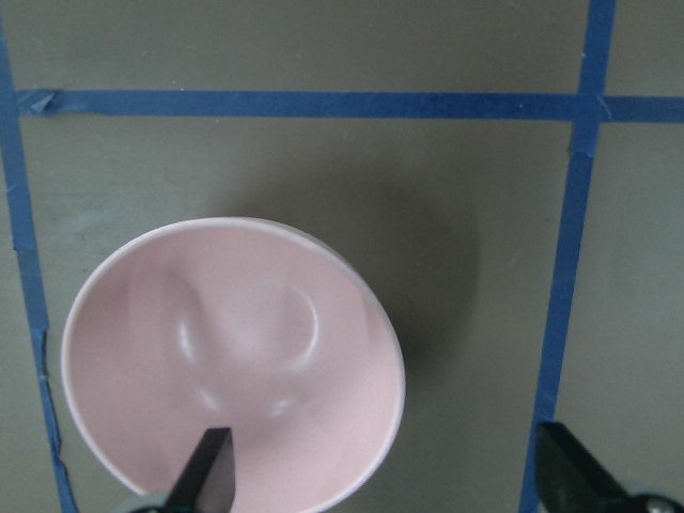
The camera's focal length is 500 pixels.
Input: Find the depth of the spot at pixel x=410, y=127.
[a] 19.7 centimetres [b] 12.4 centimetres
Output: a
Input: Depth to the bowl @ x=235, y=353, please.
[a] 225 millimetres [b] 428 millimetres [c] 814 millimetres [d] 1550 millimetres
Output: a
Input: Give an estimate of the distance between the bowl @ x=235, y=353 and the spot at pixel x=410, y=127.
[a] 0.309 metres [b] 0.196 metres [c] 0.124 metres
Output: c
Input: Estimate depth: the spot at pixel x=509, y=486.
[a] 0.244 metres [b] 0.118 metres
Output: a
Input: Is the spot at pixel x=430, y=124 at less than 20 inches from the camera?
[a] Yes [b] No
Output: a
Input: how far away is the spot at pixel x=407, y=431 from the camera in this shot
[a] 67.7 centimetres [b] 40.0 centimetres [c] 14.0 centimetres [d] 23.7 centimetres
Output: d
